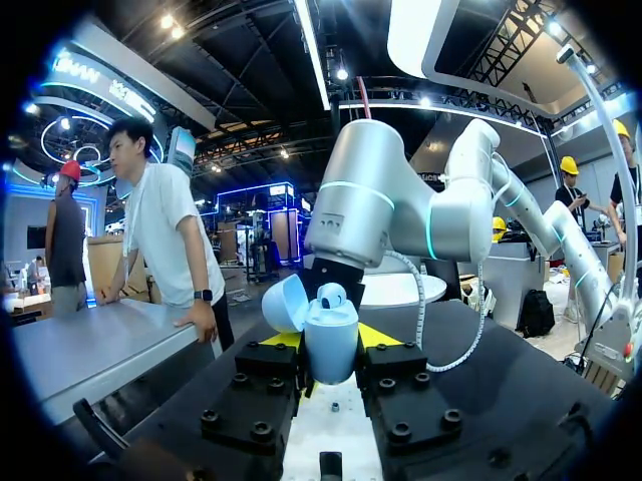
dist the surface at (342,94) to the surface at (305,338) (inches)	148.2
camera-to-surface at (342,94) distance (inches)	112.5
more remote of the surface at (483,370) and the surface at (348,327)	surface at (483,370)
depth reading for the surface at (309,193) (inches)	245.9
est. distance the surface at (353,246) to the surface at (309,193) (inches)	246.8
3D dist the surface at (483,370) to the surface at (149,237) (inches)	41.1
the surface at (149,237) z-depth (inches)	23.1
